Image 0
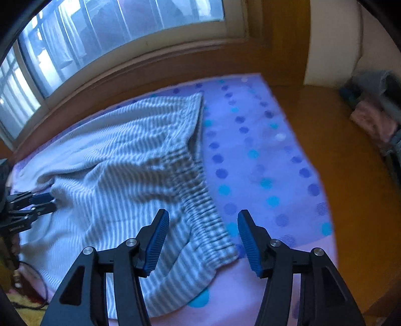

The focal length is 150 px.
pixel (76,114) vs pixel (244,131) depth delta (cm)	12.4
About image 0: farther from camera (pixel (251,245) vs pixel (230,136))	pixel (230,136)
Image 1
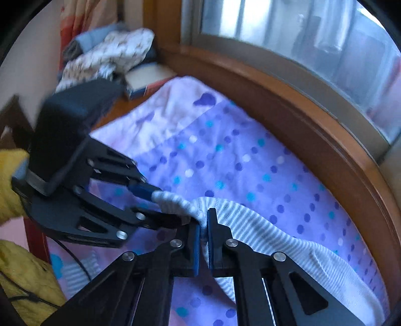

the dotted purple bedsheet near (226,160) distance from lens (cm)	24.4
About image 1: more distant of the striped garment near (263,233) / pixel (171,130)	pixel (171,130)
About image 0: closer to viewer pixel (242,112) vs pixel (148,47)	pixel (242,112)
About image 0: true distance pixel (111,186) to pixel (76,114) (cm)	36.5
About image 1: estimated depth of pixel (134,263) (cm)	6.0
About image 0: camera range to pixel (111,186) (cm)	14.7
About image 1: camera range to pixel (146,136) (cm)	26.3
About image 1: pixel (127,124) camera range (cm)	28.3
